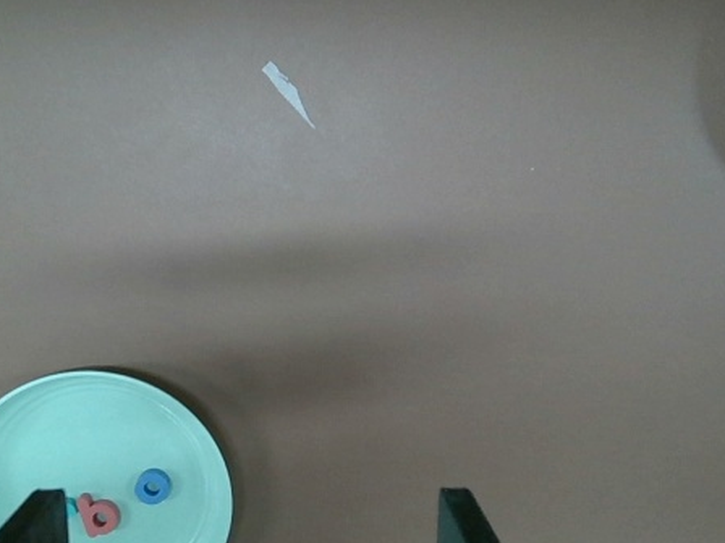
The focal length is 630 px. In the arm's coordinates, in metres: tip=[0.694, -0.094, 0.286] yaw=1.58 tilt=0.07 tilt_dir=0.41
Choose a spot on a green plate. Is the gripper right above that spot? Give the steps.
Green plate: pixel (16, 420)
Where the gripper would land: (268, 289)
Offset right in the picture ≈ -0.184 m
Offset up in the picture ≈ -0.089 m
Picture right, in the arm's axes = (cos(yaw), sin(yaw)) = (cos(1.58), sin(1.58)) = (-0.009, 1.000)
Picture up, in the arm's axes = (-sin(yaw), cos(yaw)) = (-1.000, -0.009)
Move = offset right × picture right + offset up × picture up = -0.184 × (-0.009, 1.000) + (-0.089) × (-1.000, -0.009) = (0.091, -0.183) m
New position = tip + move = (0.694, -0.094) + (0.091, -0.183) = (0.785, -0.277) m
Length of the move = √(0.091² + (-0.183)²) = 0.204 m
Lined up (within 0.02 m)? 0.204 ≥ 0.02, so no
